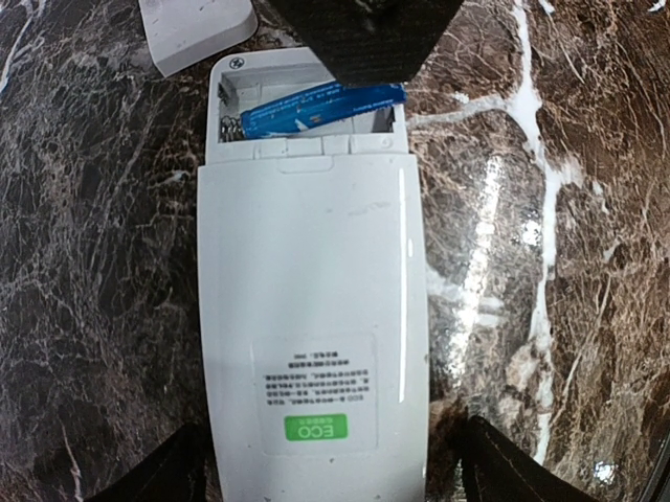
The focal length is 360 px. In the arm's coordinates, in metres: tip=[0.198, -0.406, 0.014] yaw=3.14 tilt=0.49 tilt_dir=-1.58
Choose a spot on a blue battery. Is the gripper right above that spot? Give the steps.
Blue battery: pixel (327, 104)
Where the gripper would land: (334, 442)
Offset right in the picture ≈ 0.000 m
Offset up in the picture ≈ 0.089 m
Picture right, in the arm's axes = (cos(yaw), sin(yaw)) = (cos(3.14), sin(3.14)) = (-1.000, 0.002)
Picture up, in the arm's axes = (-sin(yaw), cos(yaw)) = (-0.002, -1.000)
Move = offset right × picture right + offset up × picture up = 0.000 × (-1.000, 0.002) + 0.089 × (-0.002, -1.000) = (0.000, -0.089) m
Goal = tip + move = (0.198, -0.406) + (0.000, -0.089) = (0.198, -0.495) m
Distance to move = √(0.000² + (-0.089)²) = 0.089 m
Lined up (within 0.02 m)? 0.089 ≥ 0.02, so no
